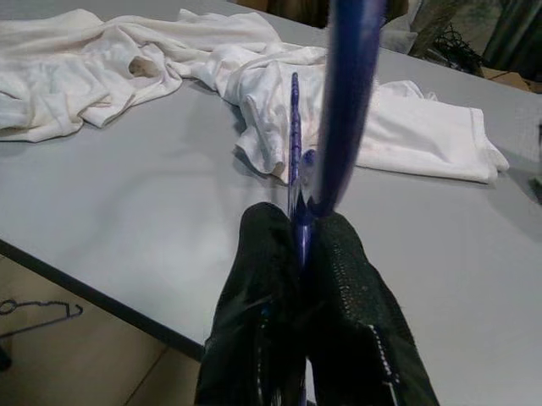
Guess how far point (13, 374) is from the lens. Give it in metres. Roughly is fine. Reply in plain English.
In camera coordinates, point (13, 374) has a depth of 0.77 metres.
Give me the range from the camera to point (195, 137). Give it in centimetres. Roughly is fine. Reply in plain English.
The estimated depth of point (195, 137) from the camera is 31 centimetres.
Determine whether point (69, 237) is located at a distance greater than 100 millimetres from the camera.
yes
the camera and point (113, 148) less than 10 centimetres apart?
no
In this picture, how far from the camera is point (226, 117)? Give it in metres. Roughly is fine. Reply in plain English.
Relative to the camera, point (226, 117) sits at a depth of 0.35 metres.
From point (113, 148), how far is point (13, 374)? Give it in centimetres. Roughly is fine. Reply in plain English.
From point (113, 148) to point (13, 374) it is 81 centimetres.
